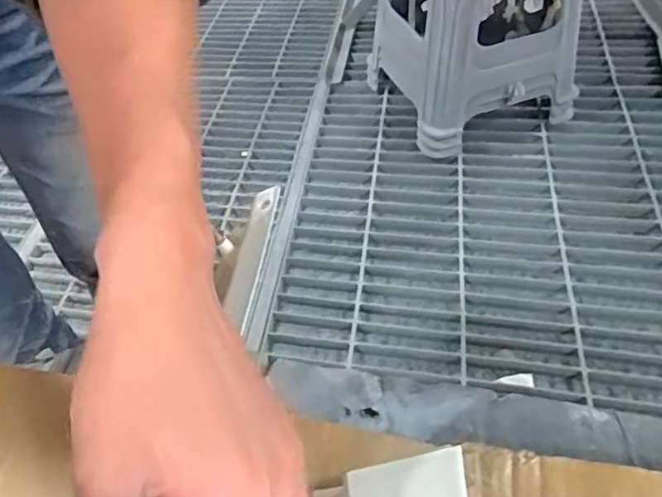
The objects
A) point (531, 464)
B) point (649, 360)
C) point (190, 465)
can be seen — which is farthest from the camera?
point (649, 360)

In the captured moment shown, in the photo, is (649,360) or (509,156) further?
(509,156)

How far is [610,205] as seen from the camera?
1.30 meters

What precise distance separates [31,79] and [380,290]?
0.82 metres

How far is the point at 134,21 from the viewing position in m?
0.23

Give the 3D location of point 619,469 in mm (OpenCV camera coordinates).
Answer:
(128, 97, 299)

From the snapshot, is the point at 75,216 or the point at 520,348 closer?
the point at 75,216

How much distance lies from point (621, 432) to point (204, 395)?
220mm

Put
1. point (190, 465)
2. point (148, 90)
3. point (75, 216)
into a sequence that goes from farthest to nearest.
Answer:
1. point (75, 216)
2. point (148, 90)
3. point (190, 465)

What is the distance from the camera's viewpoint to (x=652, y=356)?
41.49 inches

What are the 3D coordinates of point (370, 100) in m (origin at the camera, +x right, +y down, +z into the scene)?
(0.102, -0.398, 1.572)

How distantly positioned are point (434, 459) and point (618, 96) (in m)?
1.46

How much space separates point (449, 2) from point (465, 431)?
1001mm

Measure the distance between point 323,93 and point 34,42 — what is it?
117.9 centimetres

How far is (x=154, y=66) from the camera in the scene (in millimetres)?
231

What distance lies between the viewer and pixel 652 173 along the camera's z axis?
1308 mm

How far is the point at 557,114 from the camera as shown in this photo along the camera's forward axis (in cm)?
144.8

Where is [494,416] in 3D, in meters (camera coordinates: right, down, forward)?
(0.081, 0.083, 0.326)

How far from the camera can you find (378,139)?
1448 millimetres

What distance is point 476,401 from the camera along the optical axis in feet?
1.09

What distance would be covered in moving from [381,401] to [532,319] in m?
0.84

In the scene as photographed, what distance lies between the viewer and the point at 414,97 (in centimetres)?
133.3

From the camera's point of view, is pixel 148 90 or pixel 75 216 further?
pixel 75 216
